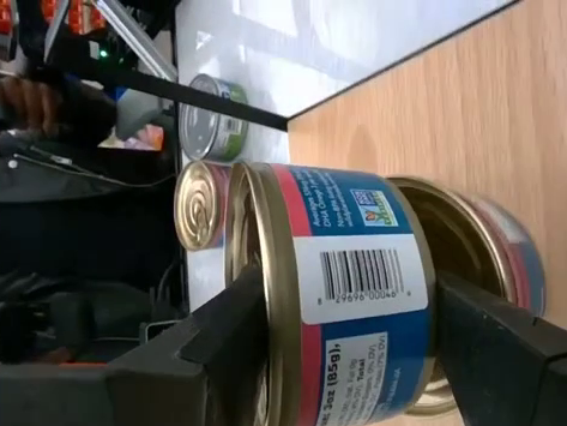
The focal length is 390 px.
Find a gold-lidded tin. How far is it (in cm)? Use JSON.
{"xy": [314, 216], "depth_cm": 9.4}
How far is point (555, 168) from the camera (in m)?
0.132
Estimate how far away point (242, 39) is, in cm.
35.0
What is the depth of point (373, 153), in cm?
19.0
